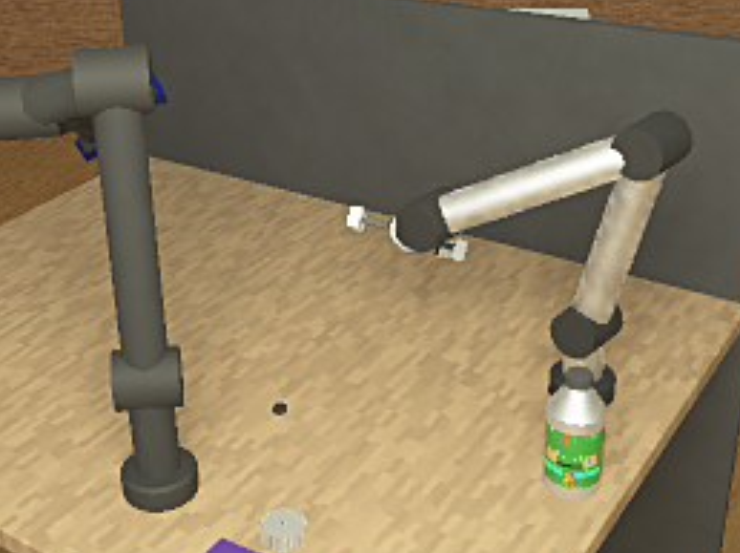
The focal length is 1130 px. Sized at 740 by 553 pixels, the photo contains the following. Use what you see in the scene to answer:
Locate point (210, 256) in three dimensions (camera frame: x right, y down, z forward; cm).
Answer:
(-26.2, -3.3, 184.0)

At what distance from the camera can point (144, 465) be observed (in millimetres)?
1279

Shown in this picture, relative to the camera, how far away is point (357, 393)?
1.50 m

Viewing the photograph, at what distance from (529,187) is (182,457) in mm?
510

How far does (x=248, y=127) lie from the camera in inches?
80.62

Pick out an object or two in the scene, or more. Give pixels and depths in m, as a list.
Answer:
- bottle (575,436): 1.271 m

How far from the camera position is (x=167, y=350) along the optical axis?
123.6 cm

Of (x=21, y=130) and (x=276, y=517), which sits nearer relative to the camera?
(x=21, y=130)

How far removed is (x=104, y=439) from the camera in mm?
1410

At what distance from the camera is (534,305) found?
5.546 ft

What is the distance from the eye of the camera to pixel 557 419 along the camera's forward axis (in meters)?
1.27

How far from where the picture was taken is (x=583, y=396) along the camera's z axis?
126.5 centimetres

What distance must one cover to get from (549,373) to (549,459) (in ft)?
0.64

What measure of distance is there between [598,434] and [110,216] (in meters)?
0.58

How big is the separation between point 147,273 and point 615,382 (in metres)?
0.62

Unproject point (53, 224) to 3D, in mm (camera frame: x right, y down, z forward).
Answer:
(-560, -90, 1954)
